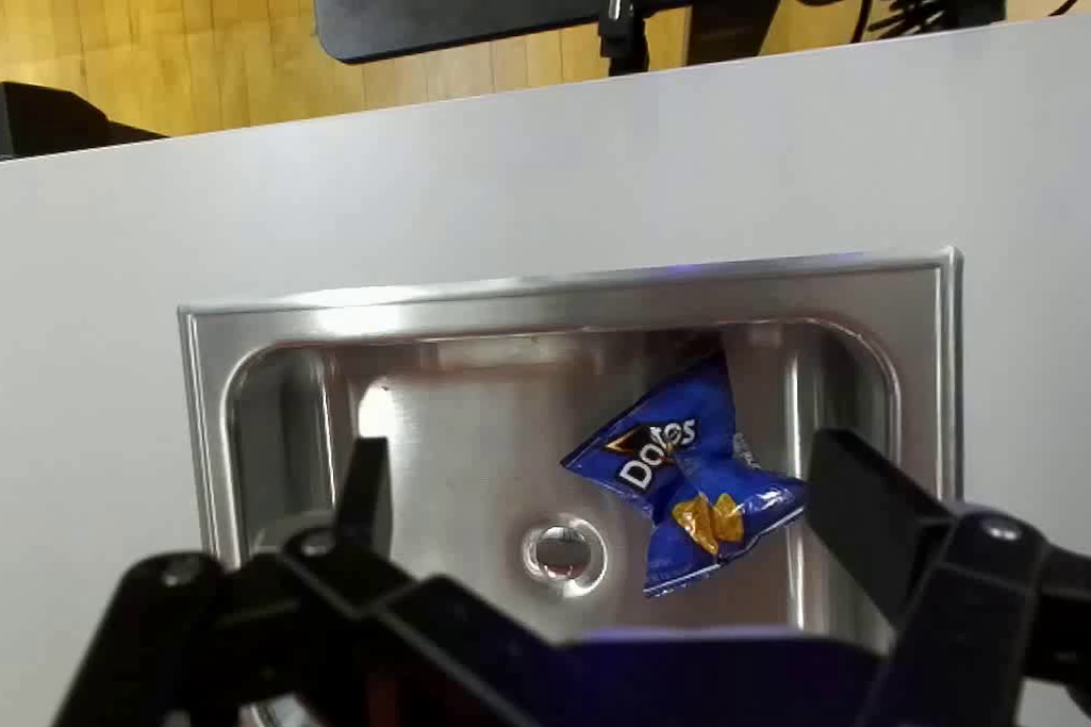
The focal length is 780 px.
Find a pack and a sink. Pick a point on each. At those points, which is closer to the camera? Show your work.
Pack: at (675, 467), depth ~ 52.9 cm
Sink: at (564, 291), depth ~ 47.0 cm
Comparison: 47.0 < 52.9
Answer: sink
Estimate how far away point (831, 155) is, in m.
0.43
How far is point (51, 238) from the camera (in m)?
0.57
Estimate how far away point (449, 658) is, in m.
0.09
